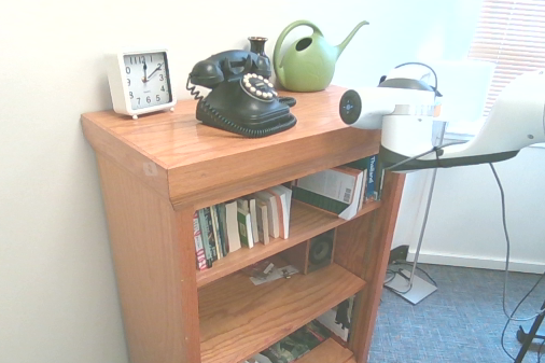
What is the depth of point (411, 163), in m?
0.821
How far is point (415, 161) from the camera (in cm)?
81.7
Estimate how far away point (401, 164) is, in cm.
83.0
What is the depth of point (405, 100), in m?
0.805
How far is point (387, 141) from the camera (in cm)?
84.3
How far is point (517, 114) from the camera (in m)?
0.654
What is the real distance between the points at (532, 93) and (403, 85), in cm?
22.9
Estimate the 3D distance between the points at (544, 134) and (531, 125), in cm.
2.3
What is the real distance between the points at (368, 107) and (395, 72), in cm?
16.8
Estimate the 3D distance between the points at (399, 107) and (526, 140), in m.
0.226
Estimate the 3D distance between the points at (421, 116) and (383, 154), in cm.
9.7
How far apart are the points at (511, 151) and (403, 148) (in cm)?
18.5
